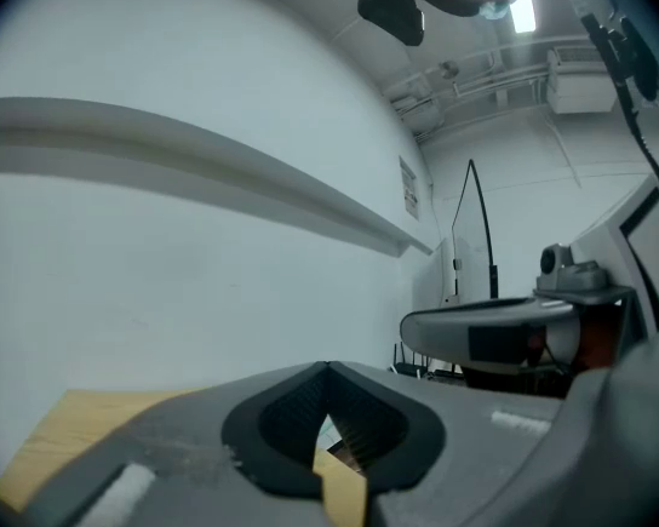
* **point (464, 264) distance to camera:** 128 cm
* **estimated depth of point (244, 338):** 56 cm
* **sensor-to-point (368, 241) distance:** 120 cm
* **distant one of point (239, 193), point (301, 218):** Point (301, 218)
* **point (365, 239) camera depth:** 118 cm
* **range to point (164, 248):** 42 cm
